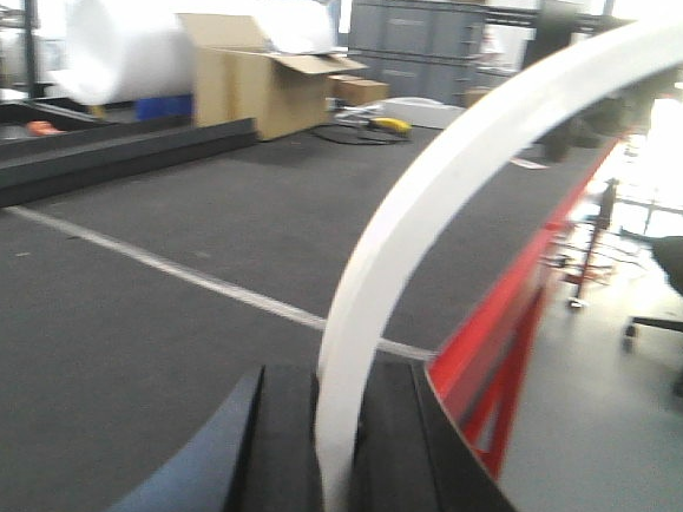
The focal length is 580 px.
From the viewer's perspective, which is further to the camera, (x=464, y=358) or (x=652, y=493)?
(x=652, y=493)

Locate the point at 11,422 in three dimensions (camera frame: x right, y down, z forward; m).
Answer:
(-0.321, 0.162, 0.568)

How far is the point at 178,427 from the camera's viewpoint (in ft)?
1.950

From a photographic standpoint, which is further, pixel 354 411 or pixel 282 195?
pixel 282 195

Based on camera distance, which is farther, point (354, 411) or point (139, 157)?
point (139, 157)

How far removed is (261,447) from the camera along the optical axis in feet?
0.305

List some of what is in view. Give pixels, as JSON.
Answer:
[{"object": "white roll", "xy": [127, 38]}, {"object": "cardboard box", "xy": [257, 84]}]

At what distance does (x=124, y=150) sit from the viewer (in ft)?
4.197

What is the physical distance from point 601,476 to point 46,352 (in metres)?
2.272

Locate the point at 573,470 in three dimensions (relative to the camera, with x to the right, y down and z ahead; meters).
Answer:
(0.908, 0.837, 2.362)

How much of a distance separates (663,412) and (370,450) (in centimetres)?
309.7

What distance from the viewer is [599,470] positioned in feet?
7.791

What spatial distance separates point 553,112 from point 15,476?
564mm

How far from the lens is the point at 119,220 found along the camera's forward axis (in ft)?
3.363

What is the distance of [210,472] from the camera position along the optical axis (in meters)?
0.081

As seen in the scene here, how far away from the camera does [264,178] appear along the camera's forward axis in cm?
132.2

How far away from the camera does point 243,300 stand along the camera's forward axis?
828mm

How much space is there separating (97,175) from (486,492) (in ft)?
4.162
